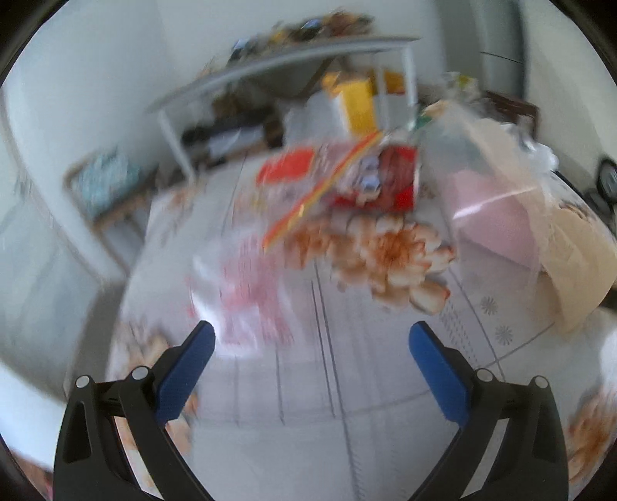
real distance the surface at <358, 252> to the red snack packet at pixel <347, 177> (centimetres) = 6.1
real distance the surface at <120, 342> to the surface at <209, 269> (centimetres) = 12.6
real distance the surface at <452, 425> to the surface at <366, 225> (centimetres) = 17.2
